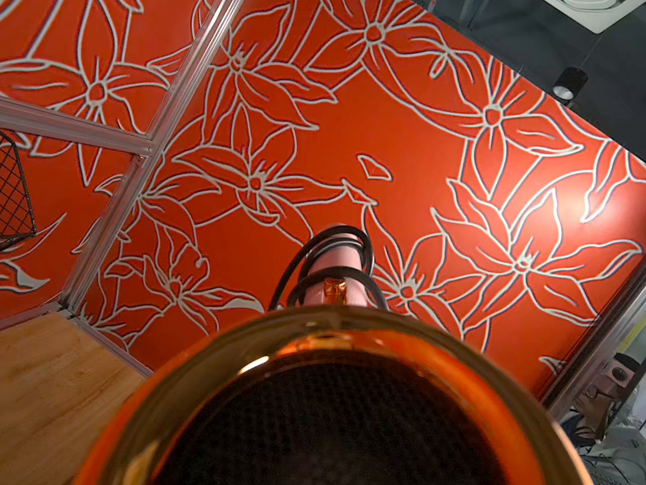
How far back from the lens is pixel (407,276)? Approx. 29.6 inches
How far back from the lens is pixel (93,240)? Approx. 31.1 inches
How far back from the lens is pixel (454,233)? Approx. 28.7 inches
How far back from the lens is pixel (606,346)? Approx. 27.2 inches
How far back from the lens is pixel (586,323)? Approx. 28.3 inches
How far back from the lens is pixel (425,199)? Approx. 28.6 inches
